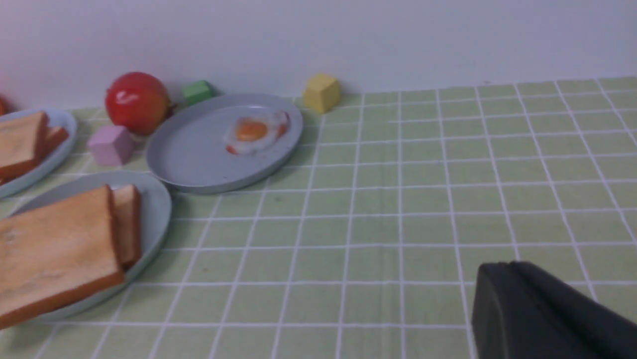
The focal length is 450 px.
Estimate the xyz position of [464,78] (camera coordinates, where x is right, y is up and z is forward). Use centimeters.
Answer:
(17.7, 14.2, 58.8)

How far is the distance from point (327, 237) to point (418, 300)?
10.6cm

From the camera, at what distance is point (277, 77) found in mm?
614

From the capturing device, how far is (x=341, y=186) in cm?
47.5

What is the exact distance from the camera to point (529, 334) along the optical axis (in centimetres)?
8.4

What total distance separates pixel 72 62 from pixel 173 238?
1.165 ft

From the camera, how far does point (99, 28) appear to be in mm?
597

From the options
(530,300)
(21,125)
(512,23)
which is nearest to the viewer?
(530,300)

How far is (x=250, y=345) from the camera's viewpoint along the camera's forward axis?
34.6 cm

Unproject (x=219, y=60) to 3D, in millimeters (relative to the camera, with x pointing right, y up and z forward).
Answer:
(-146, 171, 608)

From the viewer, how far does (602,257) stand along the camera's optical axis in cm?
36.9

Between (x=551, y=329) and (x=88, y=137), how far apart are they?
64.2cm

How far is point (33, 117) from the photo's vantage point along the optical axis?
597 mm

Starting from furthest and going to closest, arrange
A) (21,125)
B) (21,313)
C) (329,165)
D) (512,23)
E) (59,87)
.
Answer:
(59,87) > (21,125) > (512,23) > (329,165) > (21,313)

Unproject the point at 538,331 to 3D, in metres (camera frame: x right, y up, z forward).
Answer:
(0.039, -0.027, 0.085)

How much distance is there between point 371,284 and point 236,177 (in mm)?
210

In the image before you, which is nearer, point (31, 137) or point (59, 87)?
point (31, 137)

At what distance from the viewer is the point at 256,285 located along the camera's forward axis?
390 mm

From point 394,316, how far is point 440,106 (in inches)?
12.01

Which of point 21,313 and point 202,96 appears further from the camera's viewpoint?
point 202,96

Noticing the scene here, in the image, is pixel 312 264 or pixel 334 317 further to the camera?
pixel 312 264

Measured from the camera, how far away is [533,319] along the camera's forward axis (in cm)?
8.8

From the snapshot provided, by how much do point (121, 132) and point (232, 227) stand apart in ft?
0.692
